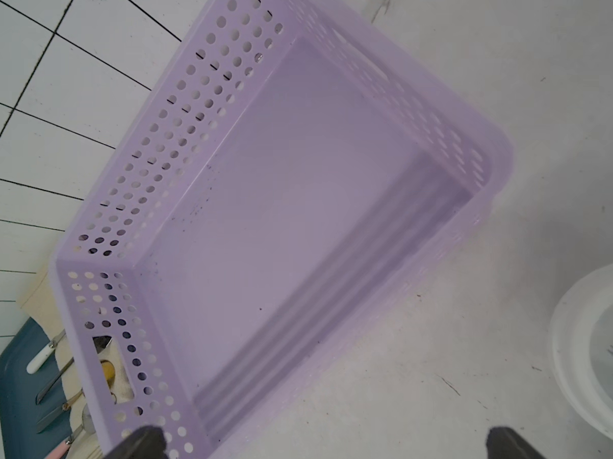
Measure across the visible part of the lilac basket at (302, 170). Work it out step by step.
Actual span ≈ 34.0 cm
Opposite edges: (91, 413), (393, 44)
Span in the image = sqrt((393 - 91)^2 + (413 - 44)^2) = 477 px
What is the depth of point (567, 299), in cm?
15.0
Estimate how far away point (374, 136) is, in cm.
27.7
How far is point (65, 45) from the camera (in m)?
0.30
